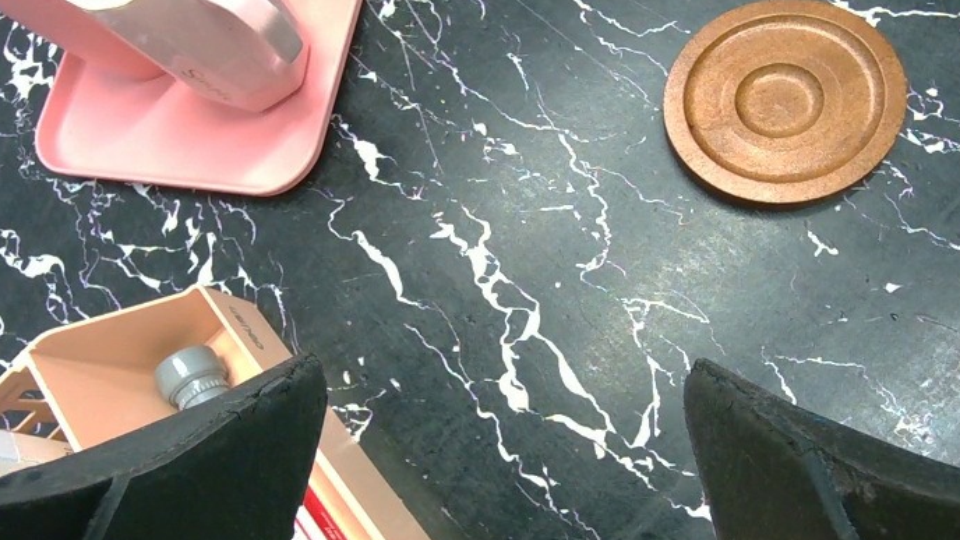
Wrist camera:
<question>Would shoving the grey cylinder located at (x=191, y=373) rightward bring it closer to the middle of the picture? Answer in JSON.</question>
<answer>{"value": "yes"}</answer>
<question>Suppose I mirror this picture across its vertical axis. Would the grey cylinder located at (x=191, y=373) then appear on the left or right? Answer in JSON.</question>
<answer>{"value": "right"}</answer>
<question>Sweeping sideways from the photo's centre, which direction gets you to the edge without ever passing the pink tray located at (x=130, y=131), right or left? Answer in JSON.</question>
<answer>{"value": "right"}</answer>
